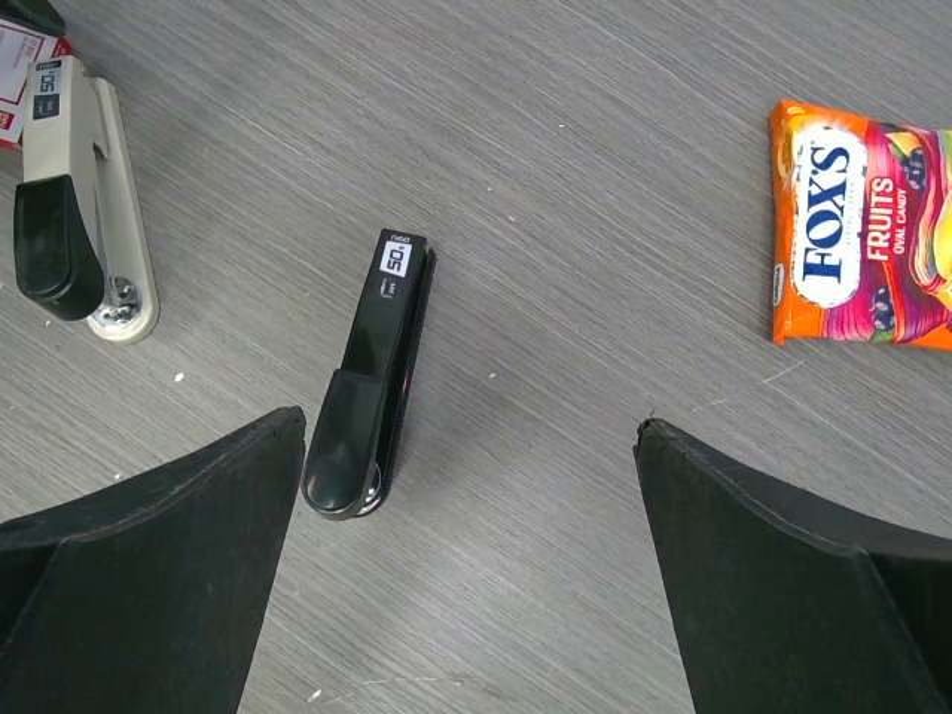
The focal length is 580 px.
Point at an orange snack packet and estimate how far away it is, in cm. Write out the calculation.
Position in the image: (863, 223)
Edge pixels: (860, 116), (860, 341)
Apparent size = 341 − 116 = 225 px
Actual size ≈ 12.4 cm
Distance = focal length × actual size ÷ apparent size = 580 × 12.4 ÷ 225 = 32.0 cm
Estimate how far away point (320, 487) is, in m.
0.25
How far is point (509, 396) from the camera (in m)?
0.32
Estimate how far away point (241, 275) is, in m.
0.33
